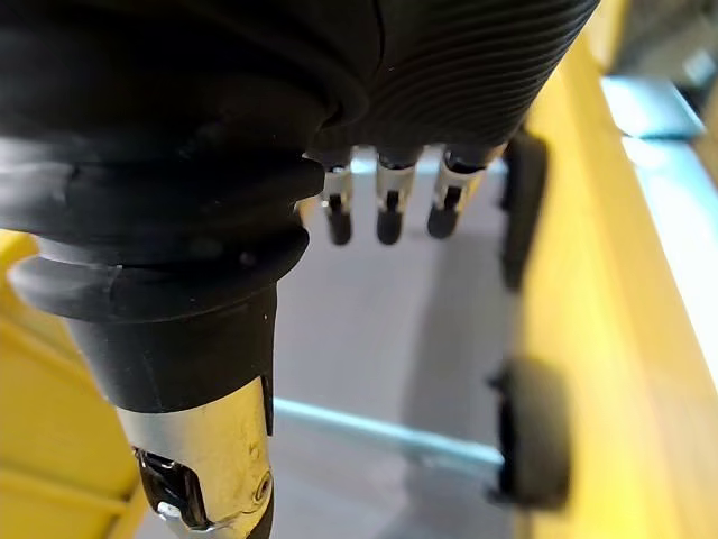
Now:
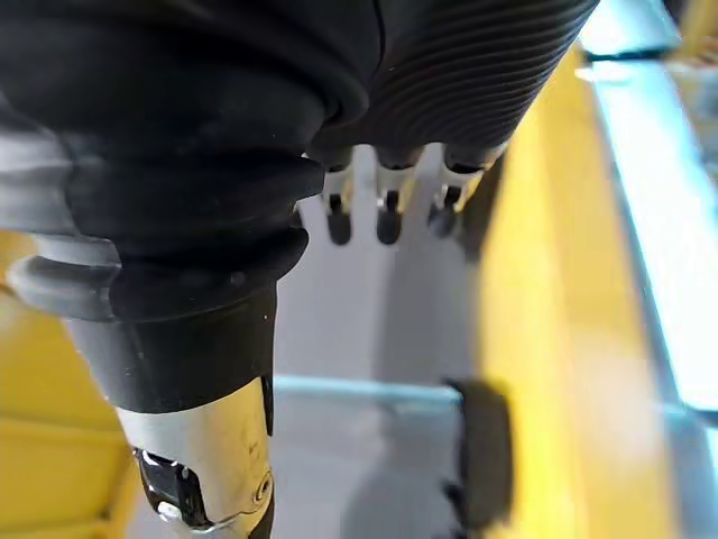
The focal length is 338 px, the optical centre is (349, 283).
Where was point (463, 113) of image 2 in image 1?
on the gripper
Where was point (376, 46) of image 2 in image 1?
on the gripper
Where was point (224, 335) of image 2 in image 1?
on the gripper
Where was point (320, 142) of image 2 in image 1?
on the gripper
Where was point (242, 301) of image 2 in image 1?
on the gripper
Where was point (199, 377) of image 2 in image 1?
on the gripper
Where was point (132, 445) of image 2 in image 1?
on the gripper
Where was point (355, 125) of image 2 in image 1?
on the gripper
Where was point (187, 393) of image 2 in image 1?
on the gripper
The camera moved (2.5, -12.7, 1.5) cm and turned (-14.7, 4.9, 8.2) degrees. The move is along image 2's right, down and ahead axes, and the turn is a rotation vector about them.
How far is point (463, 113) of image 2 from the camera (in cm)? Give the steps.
Match in image 1: it moves with the camera, so can't triangulate
Depth ≈ 9.1 cm
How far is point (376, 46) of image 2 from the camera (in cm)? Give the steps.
Match in image 1: it moves with the camera, so can't triangulate
Depth ≈ 6.1 cm
